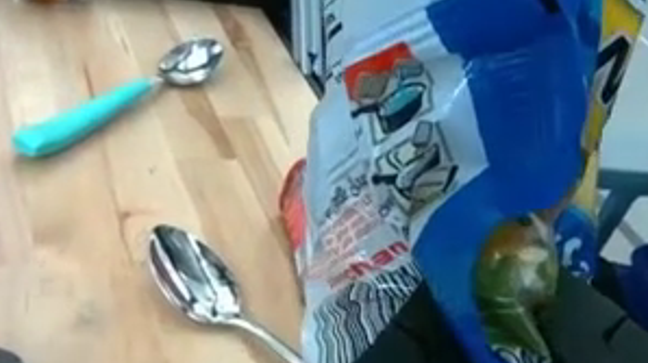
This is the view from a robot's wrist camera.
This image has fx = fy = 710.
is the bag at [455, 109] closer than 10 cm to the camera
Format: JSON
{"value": true}
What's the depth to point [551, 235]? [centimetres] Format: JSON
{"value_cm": 7.9}
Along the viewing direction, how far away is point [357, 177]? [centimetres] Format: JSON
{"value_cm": 8.9}
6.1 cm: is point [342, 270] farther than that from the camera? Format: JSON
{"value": true}
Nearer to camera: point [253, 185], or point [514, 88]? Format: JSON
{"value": "point [514, 88]"}
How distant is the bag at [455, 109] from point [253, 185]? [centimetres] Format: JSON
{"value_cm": 40.9}
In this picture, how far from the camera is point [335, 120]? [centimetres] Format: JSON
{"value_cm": 9.2}
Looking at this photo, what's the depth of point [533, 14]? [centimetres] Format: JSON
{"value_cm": 7.4}
